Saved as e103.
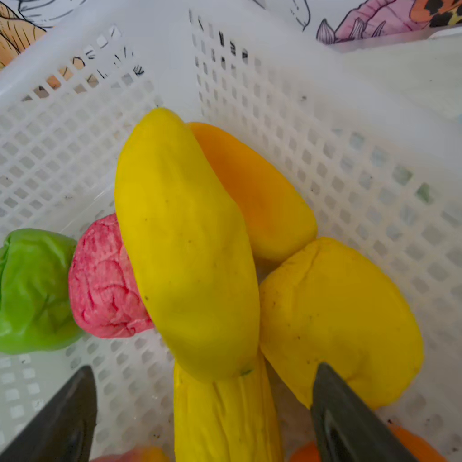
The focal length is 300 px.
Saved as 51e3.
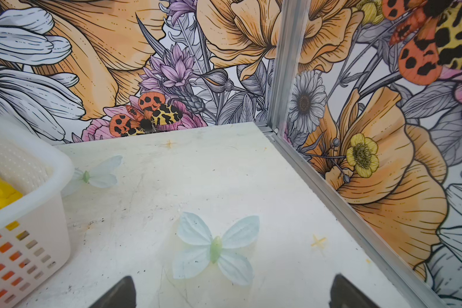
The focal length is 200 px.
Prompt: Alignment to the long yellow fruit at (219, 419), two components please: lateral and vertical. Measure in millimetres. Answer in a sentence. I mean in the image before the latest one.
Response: In its own frame, the gripper should go toward the long yellow fruit at (219, 419) by 8 millimeters to the right and 52 millimeters down.

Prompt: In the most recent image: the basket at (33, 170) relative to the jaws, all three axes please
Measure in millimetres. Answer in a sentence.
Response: To bring the fingertips to the basket at (33, 170), the gripper must move 191 millimeters to the left, 5 millimeters up and 113 millimeters forward.

